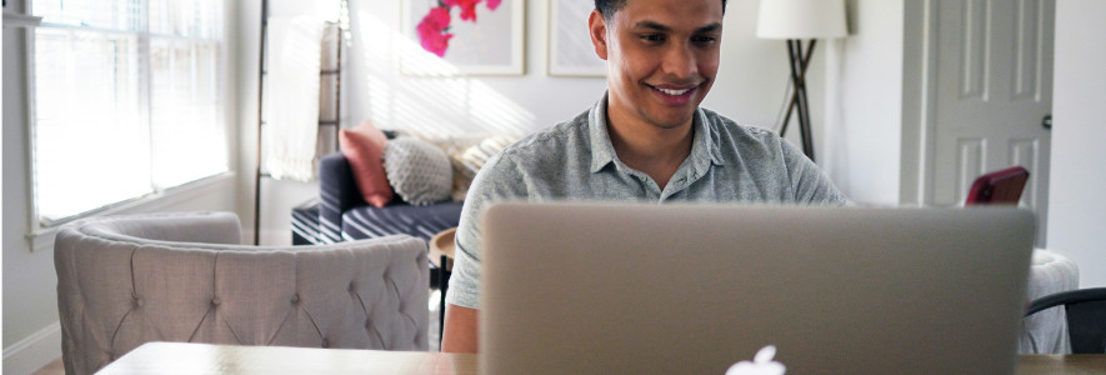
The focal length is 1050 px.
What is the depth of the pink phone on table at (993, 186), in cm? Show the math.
Opposite edges: (964, 205), (1029, 172)
Physical size ≈ 17.3 cm
Apparent size = √((1029 - 964)² + (205 - 172)²) = 73 px
Depth = focal length × physical size / apparent size = 1050 × 17.3 / 73 = 248.8 cm
